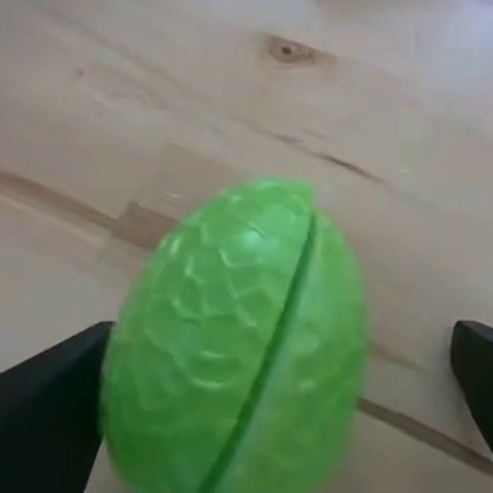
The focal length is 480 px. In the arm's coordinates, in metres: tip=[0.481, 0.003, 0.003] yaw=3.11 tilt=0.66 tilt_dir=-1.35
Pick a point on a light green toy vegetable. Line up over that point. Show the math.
Light green toy vegetable: at (237, 350)
Where the gripper would land: (301, 342)
Gap right in the image ≈ -0.007 m
Gap up in the image ≈ -0.005 m
Image right, in the arm's axes = (cos(yaw), sin(yaw)) = (cos(3.11), sin(3.11)) = (-1.000, 0.032)
Image up, in the arm's axes = (-sin(yaw), cos(yaw)) = (-0.032, -1.000)
Move = gap right * image right + gap up * image up = -0.007 * (-1.000, 0.032) + (-0.005) * (-0.032, -1.000) = (0.007, 0.005) m
Goal = tip + move = (0.481, 0.003) + (0.007, 0.005) = (0.488, 0.008) m
Distance to move = sqrt(0.007^2 + 0.005^2) = 0.009 m
Lined up before moving (within 0.02 m)? 0.009 < 0.02, so yes
